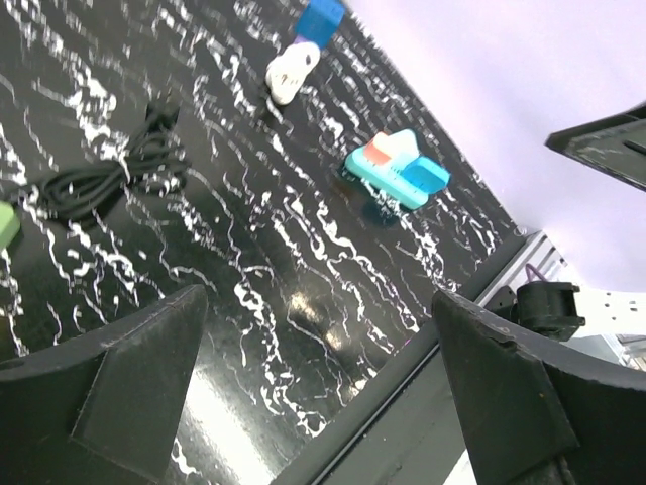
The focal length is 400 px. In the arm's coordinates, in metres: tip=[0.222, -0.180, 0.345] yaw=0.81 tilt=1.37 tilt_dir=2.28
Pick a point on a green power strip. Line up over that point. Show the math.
Green power strip: pixel (10, 222)
Where the gripper would land: (184, 393)
Gap right in the image ≈ -0.195 m
Gap up in the image ≈ 0.143 m
Image right, in the arm's axes = (cos(yaw), sin(yaw)) = (cos(0.81), sin(0.81)) = (0.689, 0.724)
Image up, in the arm's axes = (-sin(yaw), cos(yaw)) = (-0.724, 0.689)
Move = gap right × image right + gap up × image up = -0.195 × (0.689, 0.724) + 0.143 × (-0.724, 0.689) = (-0.238, -0.043) m
Goal = tip + move = (0.222, -0.180) + (-0.238, -0.043) = (-0.016, -0.223) m
Length of the move = √((-0.238)² + (-0.043)²) = 0.242 m
Lined up before moving (within 0.02 m)? 0.242 ≥ 0.02, so no
